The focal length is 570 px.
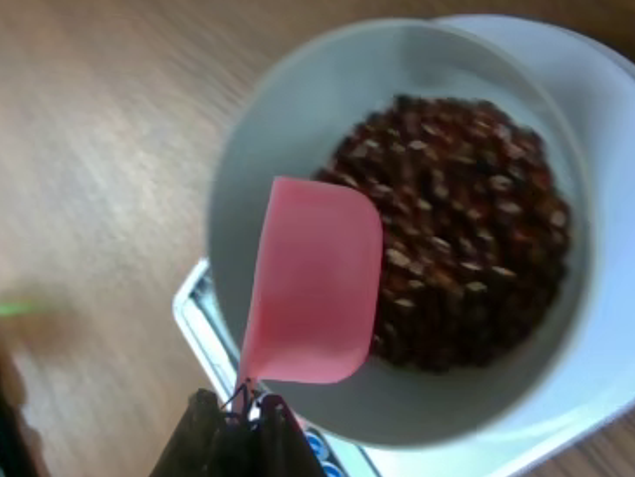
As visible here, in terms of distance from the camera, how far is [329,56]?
0.173 m

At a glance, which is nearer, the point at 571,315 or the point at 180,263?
the point at 571,315

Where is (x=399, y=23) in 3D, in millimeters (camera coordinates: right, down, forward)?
(22, -58, 154)

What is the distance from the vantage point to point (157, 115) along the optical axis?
1.091ft

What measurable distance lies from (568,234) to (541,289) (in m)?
0.018

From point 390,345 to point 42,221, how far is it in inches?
12.31

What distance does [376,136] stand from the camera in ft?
0.663

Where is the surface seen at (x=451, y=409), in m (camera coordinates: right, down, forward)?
(0.037, 0.048, 0.167)

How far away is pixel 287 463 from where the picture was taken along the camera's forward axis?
2.77 inches

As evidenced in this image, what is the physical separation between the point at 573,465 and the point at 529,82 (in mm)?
147

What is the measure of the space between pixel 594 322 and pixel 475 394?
0.041 metres

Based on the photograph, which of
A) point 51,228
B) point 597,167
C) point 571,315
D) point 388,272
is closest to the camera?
point 571,315

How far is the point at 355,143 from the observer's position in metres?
0.207

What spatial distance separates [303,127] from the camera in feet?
0.660

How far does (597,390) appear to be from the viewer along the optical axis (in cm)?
17.9

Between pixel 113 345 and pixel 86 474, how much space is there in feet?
0.326

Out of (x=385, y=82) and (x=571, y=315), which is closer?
(x=571, y=315)

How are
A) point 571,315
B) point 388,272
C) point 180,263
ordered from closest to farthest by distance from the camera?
point 571,315
point 388,272
point 180,263

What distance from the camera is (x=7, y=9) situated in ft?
1.408

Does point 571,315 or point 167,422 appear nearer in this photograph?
point 571,315

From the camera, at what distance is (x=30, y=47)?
41.0 centimetres

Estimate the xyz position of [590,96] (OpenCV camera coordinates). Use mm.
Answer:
(79, -42, 173)

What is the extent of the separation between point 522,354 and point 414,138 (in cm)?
7.5
